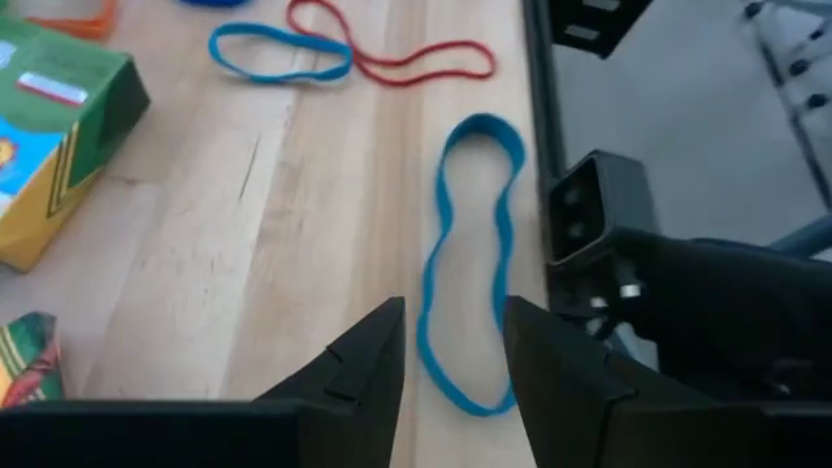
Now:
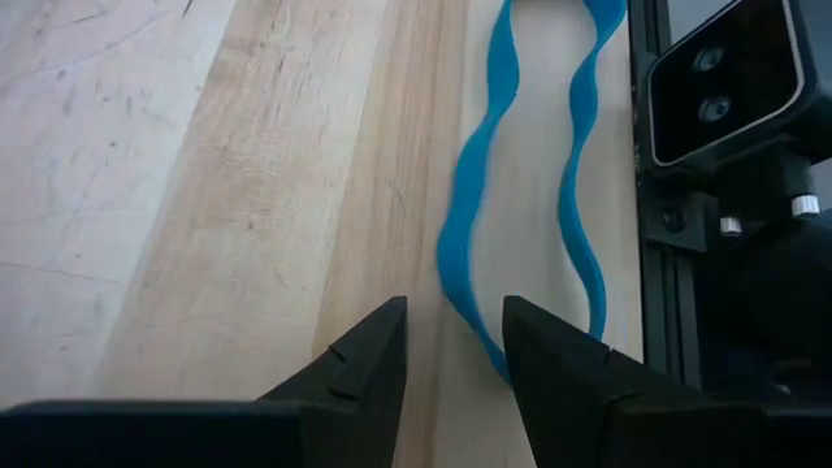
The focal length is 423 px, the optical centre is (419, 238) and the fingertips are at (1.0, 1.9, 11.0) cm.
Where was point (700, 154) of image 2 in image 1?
[574, 257]
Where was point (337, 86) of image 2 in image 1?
[338, 233]
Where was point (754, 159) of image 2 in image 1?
[603, 261]
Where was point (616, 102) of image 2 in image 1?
[530, 214]
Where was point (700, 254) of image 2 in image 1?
[589, 320]
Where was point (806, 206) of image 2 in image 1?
[628, 291]
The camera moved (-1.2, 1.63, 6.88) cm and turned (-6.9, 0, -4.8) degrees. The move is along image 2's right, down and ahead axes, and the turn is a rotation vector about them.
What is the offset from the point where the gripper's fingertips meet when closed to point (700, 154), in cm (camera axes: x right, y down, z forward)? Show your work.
Same point in image 1: (574, 257)
Lens distortion: small
Corrected for the turn = (574, 257) rotated by (6.9, 0, 4.8) degrees = (574, 219)
Shift in x = 574 - 700 = -126 px
Pixels from centre = 574 - 419 = 155 px
Depth = (focal length × move right - pixels from centre × move ahead) / shift = (423 × (-1.2) - 155 × 6.88) / (-126) = (-507.6 - 1066.4) / (-126) = -1574 / (-126) = 12.5 cm
Right of the camera = (x - centre x) × depth / focal length = (700 - 419) × 12.5 / 423 = 8.3 cm
Down from the camera = (y - centre y) × depth / focal length = (154 - 238) × 12.5 / 423 = -2.5 cm
Offset = (right, down, depth) - fingertips = (8.3, -2.5, 12.5) - (1.0, 1.9, 11.0) = (7.3, -4.4, 1.5) cm
Between the fingers? no
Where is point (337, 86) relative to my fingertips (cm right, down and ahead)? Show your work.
Same point in image 1: (338, 233)
Lens distortion: small
Corrected for the turn = (338, 233) rotated by (6.9, 0, 4.8) degrees = (340, 175)
Shift in y = 175 - 86 = 89 px
Pixels from centre = 175 - 238 = -63 px
Depth = (focal length × move down - pixels from centre × move ahead) / shift = (423 × 1.63 - (-63) × 6.88) / 89 = (689.49 - (-433.44)) / 89 = 1122.93 / 89 = 12.6 cm
Right of the camera = (x - centre x) × depth / focal length = (337 - 419) × 12.6 / 423 = -2.4 cm
Down from the camera = (y - centre y) × depth / focal length = (86 - 238) × 12.6 / 423 = -4.5 cm
Offset = (right, down, depth) - fingertips = (-2.4, -4.5, 12.6) - (1.0, 1.9, 11.0) = (-3.4, -6.4, 1.6) cm
Between the fingers? no
